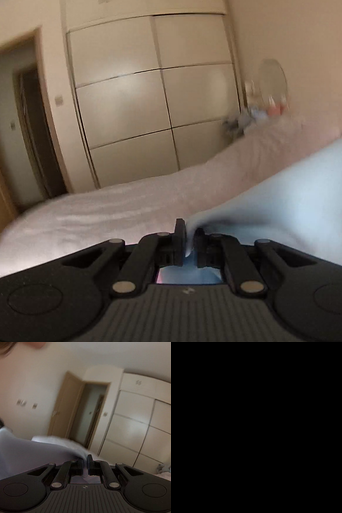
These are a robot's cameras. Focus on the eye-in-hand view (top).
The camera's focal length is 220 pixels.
Would the bed seen at <122, 207> be more than 200 centimetres from the camera in this shot?
no
Compare the depth of the cream built-in wardrobe seen at <146, 101> and the spot at <280, 314>. Which is farther? Reply in plain English.
The cream built-in wardrobe seen at <146, 101>.
Distance of the spot at <279, 143> from the lens? In centimeters, please. Reply in plain English.
The spot at <279, 143> sits about 109 centimetres away.
Please tell me the depth of the spot at <198, 31> as seen from the camera. In centimeters, please. Reply in plain English.
The camera is 199 centimetres from the spot at <198, 31>.
How far away from the viewer does the spot at <113, 198> sit? In centimeters, please. Reply in plain English.
Close to 111 centimetres.
camera to the spot at <122, 162> distance pls
In centimeters, please. Reply in plain English.
I'd estimate 214 centimetres.
